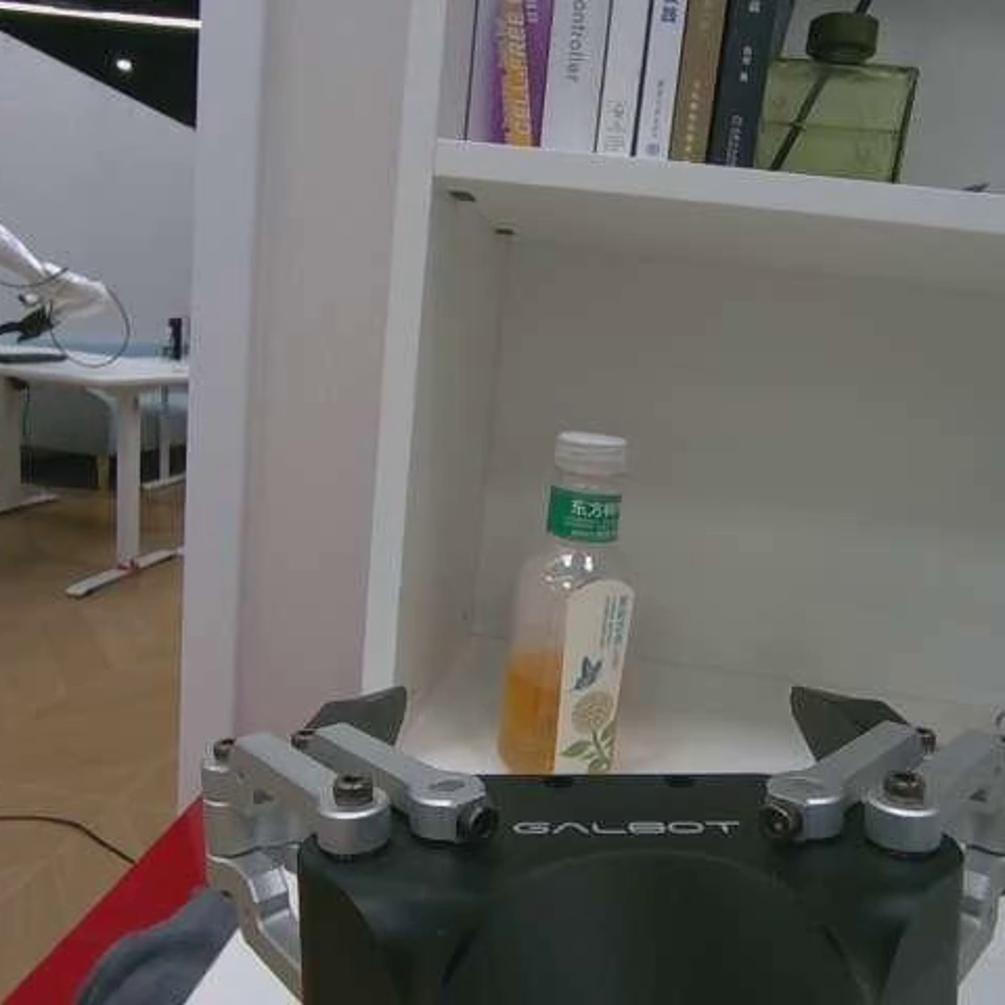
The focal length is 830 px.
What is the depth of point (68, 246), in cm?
426.6
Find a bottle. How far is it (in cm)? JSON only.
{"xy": [576, 597], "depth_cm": 44.8}
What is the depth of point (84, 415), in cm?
407.2
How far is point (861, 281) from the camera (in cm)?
61.9
